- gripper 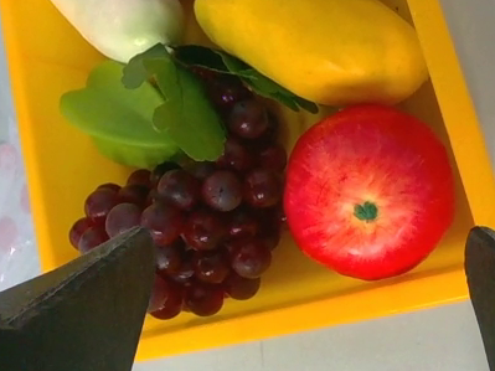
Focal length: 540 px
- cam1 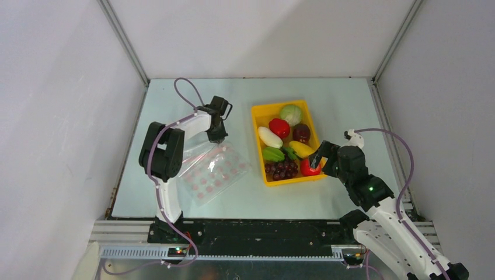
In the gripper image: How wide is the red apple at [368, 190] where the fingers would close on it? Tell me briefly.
3 inches or so.
